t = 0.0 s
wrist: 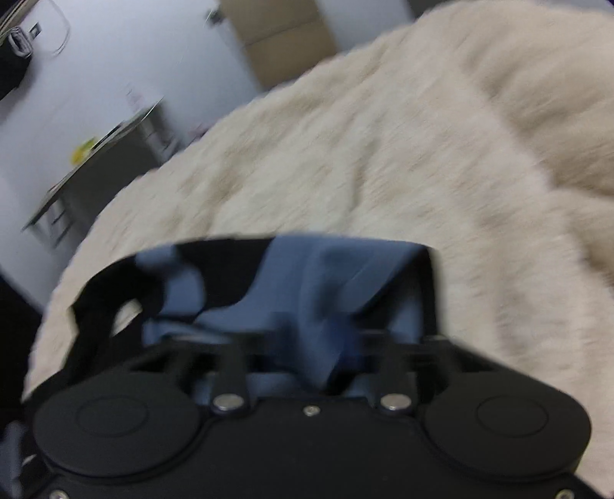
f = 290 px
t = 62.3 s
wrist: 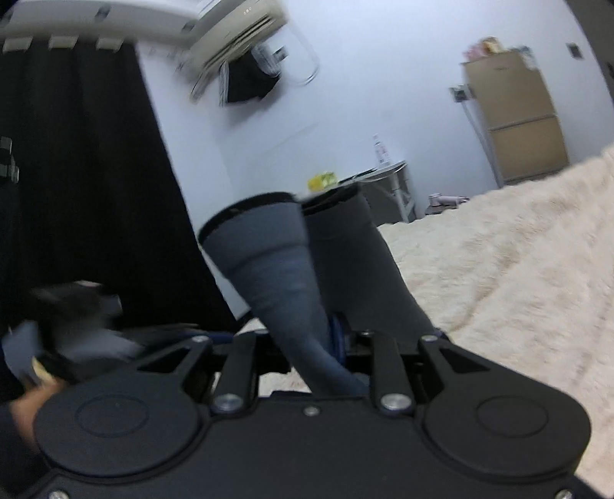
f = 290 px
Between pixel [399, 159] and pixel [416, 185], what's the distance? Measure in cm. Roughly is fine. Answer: About 19 cm.
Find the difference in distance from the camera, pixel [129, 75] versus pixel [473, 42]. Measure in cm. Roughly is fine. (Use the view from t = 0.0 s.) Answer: About 81 cm.
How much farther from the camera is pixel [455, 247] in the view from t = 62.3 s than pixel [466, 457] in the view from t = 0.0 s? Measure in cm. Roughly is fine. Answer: 51 cm.
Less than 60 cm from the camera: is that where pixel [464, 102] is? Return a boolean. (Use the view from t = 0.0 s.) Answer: True
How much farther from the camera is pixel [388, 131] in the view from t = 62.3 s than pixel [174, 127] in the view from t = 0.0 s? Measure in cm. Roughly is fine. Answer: 26 cm.
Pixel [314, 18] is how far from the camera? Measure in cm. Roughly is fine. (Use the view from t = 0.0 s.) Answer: About 88 cm.
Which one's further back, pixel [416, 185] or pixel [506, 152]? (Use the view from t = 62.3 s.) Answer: Pixel [416, 185].
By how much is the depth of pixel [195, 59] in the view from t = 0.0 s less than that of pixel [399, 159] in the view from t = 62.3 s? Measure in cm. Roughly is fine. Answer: 45 cm.
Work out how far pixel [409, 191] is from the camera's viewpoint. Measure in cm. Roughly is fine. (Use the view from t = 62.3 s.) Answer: About 161 cm.
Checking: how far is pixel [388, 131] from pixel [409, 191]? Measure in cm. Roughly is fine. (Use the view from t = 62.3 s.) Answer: About 39 cm.
